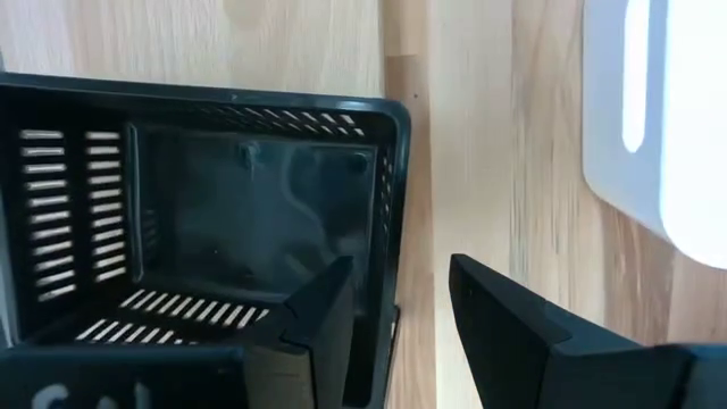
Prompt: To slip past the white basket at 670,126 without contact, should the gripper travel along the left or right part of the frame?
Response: Left.

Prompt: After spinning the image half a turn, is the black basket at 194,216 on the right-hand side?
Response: Yes.

